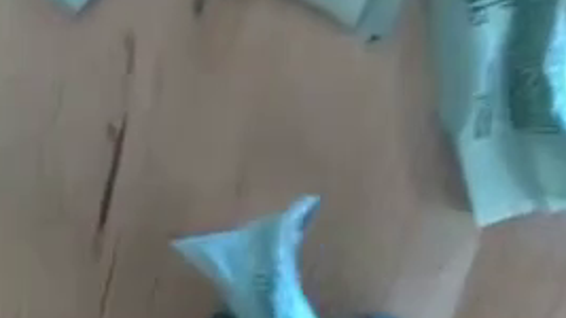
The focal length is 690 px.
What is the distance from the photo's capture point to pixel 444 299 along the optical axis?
107 mm

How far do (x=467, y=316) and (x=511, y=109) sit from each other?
0.106ft

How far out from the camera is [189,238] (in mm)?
106

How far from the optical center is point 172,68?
10.4cm

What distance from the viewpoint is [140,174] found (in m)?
0.11

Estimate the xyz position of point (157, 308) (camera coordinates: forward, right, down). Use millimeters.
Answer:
(107, -20, 24)

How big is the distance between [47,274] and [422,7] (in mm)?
70

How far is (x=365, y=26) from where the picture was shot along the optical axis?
0.10m

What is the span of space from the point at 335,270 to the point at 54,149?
4.8 cm

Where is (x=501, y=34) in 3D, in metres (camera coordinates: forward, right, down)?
(0.098, 0.030, -0.017)

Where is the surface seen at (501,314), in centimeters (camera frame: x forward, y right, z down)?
(10.7, 3.4, 2.4)

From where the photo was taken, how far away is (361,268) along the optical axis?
0.11m

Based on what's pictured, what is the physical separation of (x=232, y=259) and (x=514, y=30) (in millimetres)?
51

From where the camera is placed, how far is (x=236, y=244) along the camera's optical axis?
0.340 ft

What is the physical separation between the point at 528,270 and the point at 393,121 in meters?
0.03

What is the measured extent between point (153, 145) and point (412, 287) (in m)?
0.04

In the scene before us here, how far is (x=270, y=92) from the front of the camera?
0.10 meters

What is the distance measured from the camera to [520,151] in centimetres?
10.0
